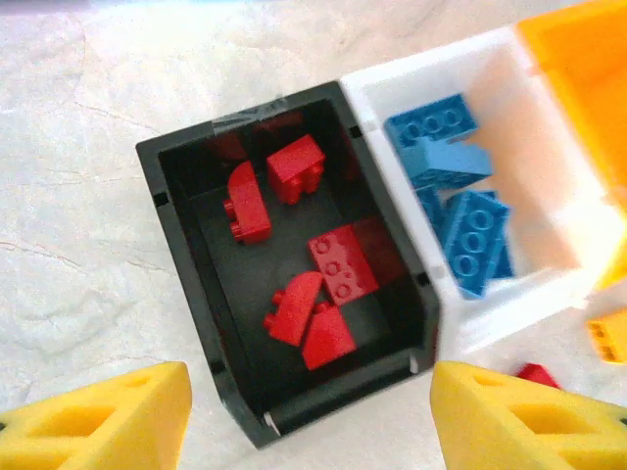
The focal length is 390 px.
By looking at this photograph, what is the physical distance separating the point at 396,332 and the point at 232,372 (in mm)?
119

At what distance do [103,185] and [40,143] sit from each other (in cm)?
5.8

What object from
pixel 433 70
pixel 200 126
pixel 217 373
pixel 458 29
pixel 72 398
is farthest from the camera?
pixel 458 29

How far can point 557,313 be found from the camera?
0.285 metres

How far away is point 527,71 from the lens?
0.235 m

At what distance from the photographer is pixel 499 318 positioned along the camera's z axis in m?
0.236

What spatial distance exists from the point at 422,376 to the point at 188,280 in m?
0.176

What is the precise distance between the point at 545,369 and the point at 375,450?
0.423 feet

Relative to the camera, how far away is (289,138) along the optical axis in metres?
0.245

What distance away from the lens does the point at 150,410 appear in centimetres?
7.1

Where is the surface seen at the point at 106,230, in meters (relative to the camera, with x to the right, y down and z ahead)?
(-0.143, -0.004, 0.271)

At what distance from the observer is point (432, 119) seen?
0.931 ft

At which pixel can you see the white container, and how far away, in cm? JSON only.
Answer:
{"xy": [431, 57], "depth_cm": 23.0}

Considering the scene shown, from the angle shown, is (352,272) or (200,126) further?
(352,272)

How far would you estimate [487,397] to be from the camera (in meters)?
0.070

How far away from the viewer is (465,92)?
0.925 feet

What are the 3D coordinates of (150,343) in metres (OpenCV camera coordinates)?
(-0.106, 0.072, 0.258)

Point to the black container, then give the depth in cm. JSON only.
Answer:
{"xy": [176, 245], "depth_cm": 19.5}

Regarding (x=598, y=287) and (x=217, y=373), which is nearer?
(x=217, y=373)
